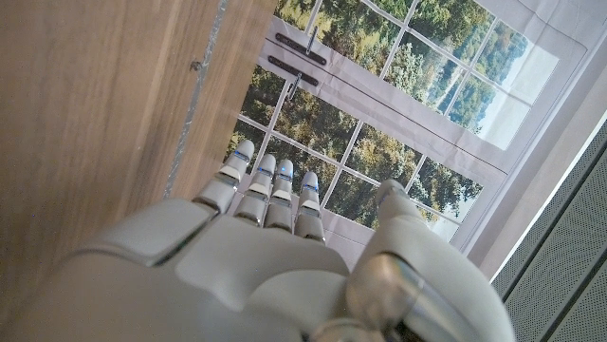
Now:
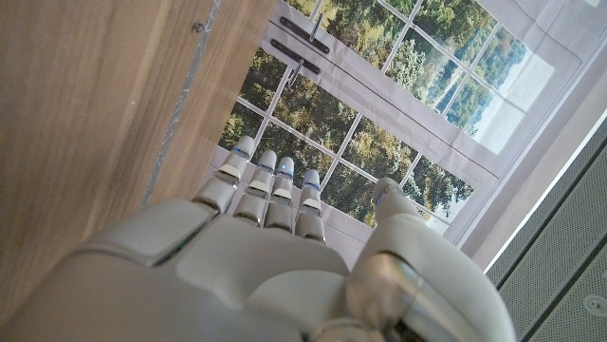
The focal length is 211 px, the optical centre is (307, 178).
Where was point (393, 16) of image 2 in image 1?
[388, 22]
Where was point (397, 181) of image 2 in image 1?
[403, 184]
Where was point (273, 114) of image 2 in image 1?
[275, 128]
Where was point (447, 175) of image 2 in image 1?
[453, 175]
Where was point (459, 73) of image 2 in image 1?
[459, 72]
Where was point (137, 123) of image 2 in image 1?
[144, 164]
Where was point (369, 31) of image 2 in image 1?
[365, 39]
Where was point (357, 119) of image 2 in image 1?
[358, 126]
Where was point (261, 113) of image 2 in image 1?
[262, 128]
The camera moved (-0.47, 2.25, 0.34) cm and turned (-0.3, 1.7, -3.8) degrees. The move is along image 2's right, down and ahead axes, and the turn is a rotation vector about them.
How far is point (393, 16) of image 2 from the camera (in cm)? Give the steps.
In image 1: (388, 22)
Lens distortion: small, but non-square pixels can throw off triangulation
Estimated depth ≈ 48.4 cm
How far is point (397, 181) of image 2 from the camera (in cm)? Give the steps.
In image 1: (403, 184)
Lens distortion: small
With the camera's turn undone = (403, 184) rotated by (0.3, -1.7, 3.8) degrees = (395, 189)
Disparity in y = 189 − 181 = 8 px, too small to triangulate
Estimated depth ≈ 58.1 cm
